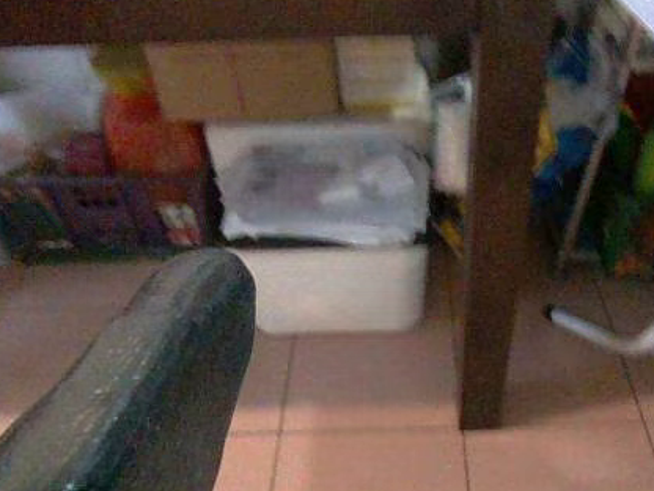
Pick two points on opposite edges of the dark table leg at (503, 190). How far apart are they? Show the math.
True span ~ 6.2 cm
Opposite edges: (470, 187), (527, 193)
Span in pixels = sqrt((527 - 470)**2 + (193 - 187)**2) = 57 px
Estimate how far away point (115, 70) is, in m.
1.095
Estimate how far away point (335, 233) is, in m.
0.953
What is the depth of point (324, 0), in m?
0.548
